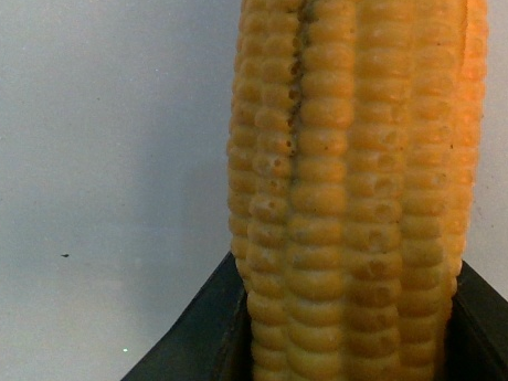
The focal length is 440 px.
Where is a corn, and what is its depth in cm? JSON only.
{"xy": [361, 52], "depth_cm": 6.3}
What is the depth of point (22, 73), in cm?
11.6
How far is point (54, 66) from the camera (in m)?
0.116
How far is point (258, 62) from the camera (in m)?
0.069
